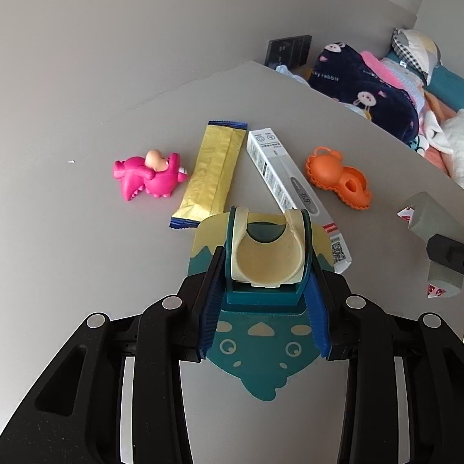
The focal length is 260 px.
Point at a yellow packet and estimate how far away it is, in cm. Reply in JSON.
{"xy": [205, 196], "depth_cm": 21.4}
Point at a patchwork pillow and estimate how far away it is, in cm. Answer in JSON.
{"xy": [413, 46], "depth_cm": 128.5}
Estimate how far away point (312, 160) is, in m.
0.26
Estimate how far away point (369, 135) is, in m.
0.36
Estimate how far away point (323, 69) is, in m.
0.56
